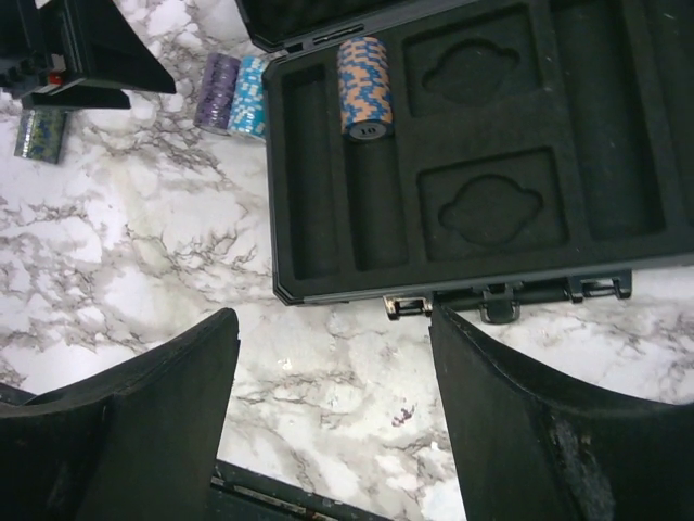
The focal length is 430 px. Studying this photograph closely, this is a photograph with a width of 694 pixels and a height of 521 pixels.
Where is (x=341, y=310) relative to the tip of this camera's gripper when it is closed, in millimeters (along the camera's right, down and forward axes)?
(-3, 23, 237)

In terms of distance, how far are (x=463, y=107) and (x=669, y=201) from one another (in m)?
0.14

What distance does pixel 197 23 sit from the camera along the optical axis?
0.45 meters

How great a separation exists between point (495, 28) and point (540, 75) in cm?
5.3

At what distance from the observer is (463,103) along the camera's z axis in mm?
310

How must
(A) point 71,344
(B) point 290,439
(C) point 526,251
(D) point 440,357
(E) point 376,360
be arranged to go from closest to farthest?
(D) point 440,357
(C) point 526,251
(E) point 376,360
(B) point 290,439
(A) point 71,344

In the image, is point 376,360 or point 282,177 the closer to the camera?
point 282,177

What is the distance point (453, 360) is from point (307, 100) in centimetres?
29.5

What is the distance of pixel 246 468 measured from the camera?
0.41m

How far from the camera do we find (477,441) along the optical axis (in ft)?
0.31

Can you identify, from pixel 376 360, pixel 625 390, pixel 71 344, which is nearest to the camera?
pixel 625 390

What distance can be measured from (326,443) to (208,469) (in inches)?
11.43

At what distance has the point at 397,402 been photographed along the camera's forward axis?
36.6 cm

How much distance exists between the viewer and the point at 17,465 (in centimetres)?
5.2

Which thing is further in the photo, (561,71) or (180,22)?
(180,22)

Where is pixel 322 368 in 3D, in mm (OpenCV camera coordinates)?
(-25, 96, 390)

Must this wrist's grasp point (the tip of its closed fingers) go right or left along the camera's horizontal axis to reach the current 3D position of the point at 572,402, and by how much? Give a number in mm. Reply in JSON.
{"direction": "right", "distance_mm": 41}

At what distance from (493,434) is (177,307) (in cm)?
42.0

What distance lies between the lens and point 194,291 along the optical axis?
440 millimetres

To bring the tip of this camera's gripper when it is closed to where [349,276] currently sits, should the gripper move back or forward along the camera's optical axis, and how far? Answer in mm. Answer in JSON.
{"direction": "forward", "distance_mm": 167}

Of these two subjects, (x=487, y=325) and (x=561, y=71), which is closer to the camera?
(x=561, y=71)

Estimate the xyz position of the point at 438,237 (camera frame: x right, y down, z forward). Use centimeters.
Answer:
(6.3, -1.9, 30.5)

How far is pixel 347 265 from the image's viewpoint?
319mm

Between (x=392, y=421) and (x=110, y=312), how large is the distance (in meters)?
0.34

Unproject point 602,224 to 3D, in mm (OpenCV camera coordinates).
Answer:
(161, -25, 269)

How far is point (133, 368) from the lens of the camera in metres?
0.09

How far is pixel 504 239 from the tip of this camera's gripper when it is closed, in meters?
0.19
